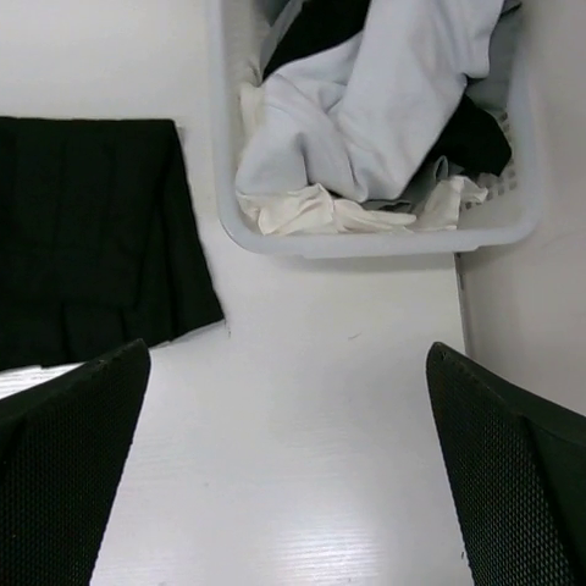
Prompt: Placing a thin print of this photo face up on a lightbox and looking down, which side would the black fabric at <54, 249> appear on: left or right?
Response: Left.

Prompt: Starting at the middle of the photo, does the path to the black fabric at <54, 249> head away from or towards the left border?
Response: Towards.

